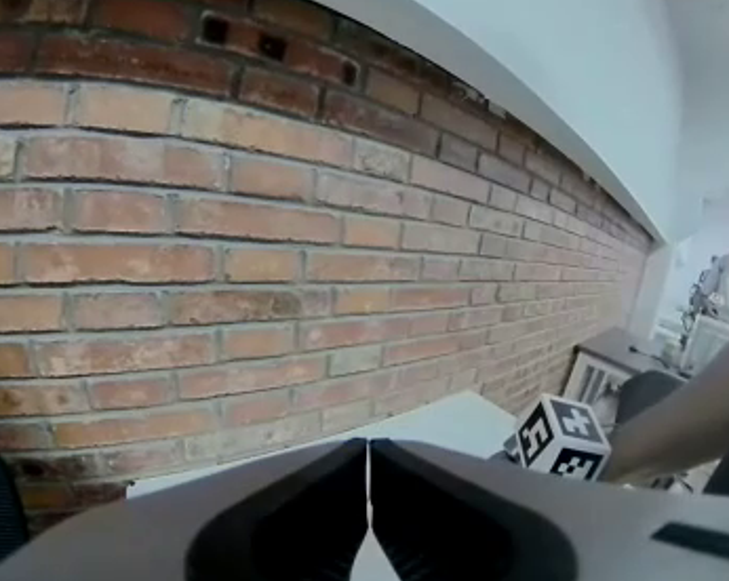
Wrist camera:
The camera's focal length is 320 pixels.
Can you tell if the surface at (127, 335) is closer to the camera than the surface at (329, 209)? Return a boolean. true
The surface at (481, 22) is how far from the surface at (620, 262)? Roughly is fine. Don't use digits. seventy-two inches
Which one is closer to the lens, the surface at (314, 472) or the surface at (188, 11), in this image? the surface at (314, 472)
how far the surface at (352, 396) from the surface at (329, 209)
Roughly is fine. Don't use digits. fourteen inches
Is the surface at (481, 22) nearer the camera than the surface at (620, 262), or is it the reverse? the surface at (481, 22)
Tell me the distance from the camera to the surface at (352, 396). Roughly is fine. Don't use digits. twenty-four inches
